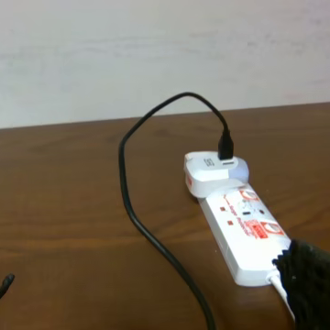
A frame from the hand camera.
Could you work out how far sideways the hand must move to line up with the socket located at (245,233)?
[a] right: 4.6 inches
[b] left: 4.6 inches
[a]
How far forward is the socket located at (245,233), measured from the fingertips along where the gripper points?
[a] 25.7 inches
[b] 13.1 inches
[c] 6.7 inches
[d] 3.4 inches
[c]
